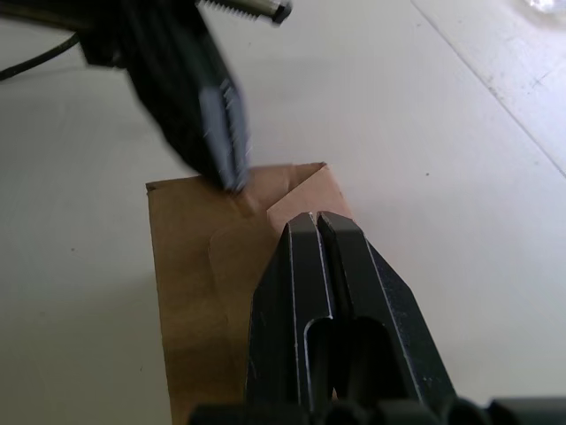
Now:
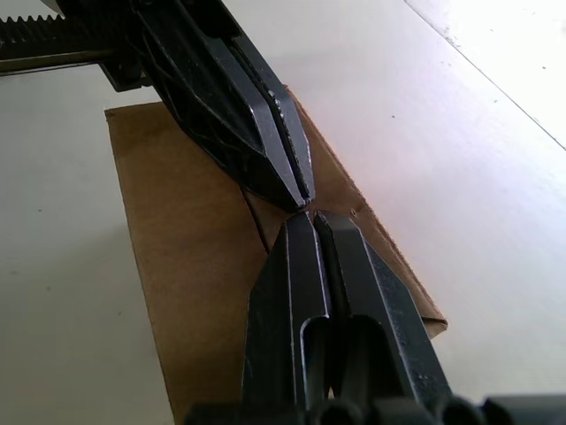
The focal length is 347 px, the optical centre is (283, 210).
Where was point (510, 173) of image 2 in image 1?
[546, 244]
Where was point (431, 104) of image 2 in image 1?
[467, 157]
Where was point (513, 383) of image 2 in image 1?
out of view
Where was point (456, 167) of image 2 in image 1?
[489, 232]
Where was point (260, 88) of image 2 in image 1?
moved
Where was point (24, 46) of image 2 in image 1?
moved
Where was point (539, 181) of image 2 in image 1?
out of view
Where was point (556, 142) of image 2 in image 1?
out of view
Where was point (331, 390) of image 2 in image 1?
on the gripper
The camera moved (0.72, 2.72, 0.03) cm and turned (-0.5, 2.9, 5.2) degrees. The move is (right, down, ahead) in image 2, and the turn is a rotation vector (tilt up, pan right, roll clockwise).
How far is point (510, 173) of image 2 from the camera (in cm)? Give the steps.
In image 1: (546, 244)
Lens distortion: small
Corrected for the turn = (546, 244) rotated by (0.5, -2.9, -5.2) degrees = (521, 217)
Shift in y = 217 − 173 = 44 px
Pixels from centre = 217 − 210 = 7 px
Depth = (focal length × move down − pixels from centre × move ahead) / shift = (347 × 2.72 − 7 × 0.03) / 44 = (943.84 − 0.21) / 44 = 943.63 / 44 = 21.4 cm
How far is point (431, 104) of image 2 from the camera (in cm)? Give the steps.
In image 1: (467, 157)
Lens distortion: small
Corrected for the turn = (467, 157) rotated by (0.5, -2.9, -5.2) degrees = (440, 140)
Shift in y = 140 − 104 = 36 px
Pixels from centre = 140 − 210 = -70 px
Depth = (focal length × move down − pixels from centre × move ahead) / shift = (347 × 2.72 − (-70) × 0.03) / 36 = (943.84 − (-2.1)) / 36 = 945.94 / 36 = 26.3 cm
